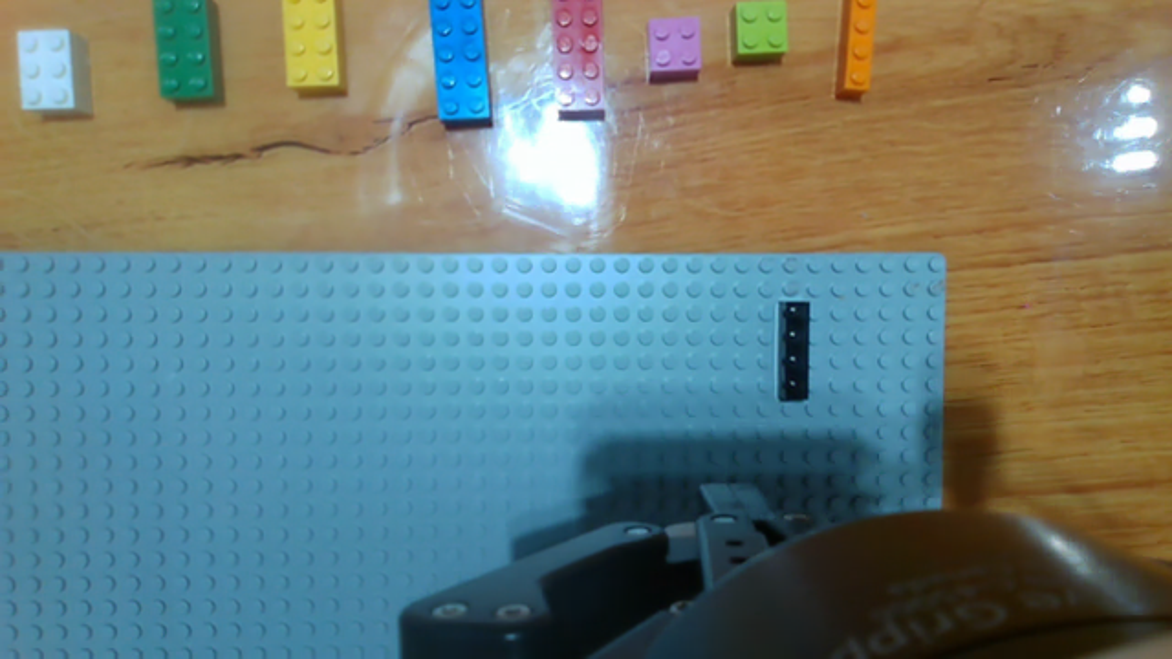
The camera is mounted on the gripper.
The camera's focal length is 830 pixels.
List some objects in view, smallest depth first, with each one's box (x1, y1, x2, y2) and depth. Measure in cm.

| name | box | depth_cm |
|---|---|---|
| white lego brick | [18, 29, 93, 115] | 25.4 |
| dark green lego brick | [154, 0, 222, 103] | 25.7 |
| yellow lego brick | [282, 0, 344, 92] | 25.9 |
| blue lego brick | [430, 0, 493, 124] | 26.0 |
| pink lego brick | [551, 0, 604, 119] | 26.1 |
| pink lego brick | [648, 16, 701, 82] | 26.3 |
| orange lego brick | [835, 0, 877, 99] | 26.5 |
| blue lego brick | [0, 254, 945, 657] | 27.3 |

